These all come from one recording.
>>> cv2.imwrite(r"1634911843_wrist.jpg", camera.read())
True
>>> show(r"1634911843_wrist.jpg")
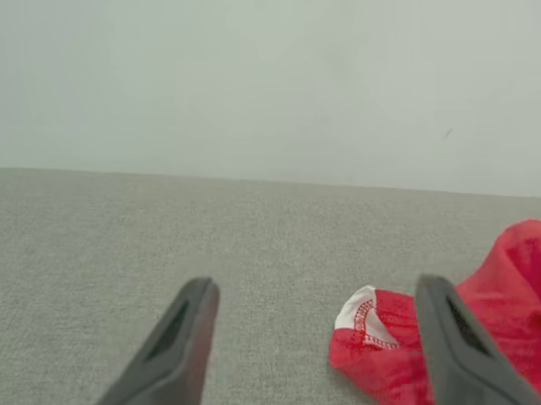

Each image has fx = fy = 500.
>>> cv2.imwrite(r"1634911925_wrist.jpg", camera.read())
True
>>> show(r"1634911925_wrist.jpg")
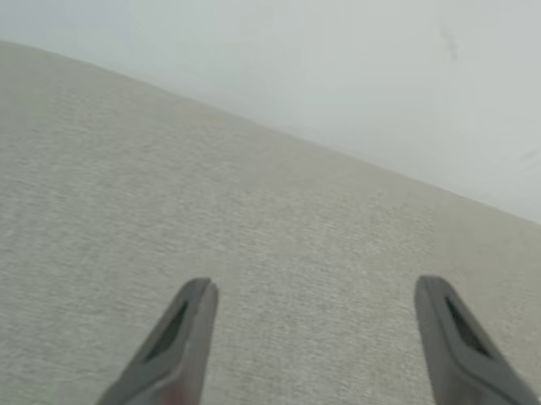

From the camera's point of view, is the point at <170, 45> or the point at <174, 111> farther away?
the point at <170, 45>

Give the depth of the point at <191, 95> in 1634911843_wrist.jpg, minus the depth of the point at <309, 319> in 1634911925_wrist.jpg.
15.6 inches

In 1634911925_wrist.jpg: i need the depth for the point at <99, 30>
~23.5 inches

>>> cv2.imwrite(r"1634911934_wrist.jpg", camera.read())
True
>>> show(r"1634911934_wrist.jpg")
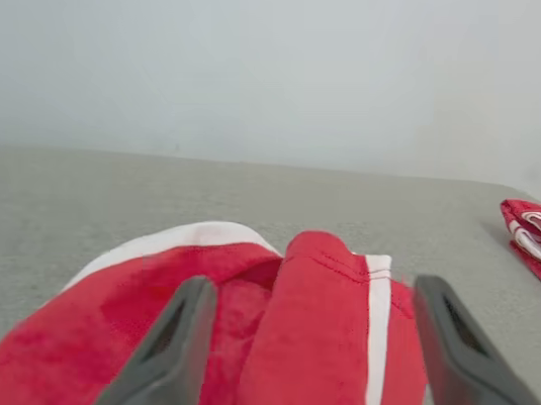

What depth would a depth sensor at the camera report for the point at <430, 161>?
~32.9 inches

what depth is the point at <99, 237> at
~11.4 inches

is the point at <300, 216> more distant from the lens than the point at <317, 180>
no

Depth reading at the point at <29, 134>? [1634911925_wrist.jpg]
~12.0 inches

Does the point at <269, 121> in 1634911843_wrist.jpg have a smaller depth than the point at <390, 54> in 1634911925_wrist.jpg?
no

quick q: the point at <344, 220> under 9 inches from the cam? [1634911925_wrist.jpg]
no

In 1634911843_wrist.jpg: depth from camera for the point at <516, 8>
~23.5 inches

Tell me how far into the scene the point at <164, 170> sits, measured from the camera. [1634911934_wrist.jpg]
~15.0 inches

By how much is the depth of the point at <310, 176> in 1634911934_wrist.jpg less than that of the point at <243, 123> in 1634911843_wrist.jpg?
7.9 inches

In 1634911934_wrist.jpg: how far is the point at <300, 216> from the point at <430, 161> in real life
~20.7 inches

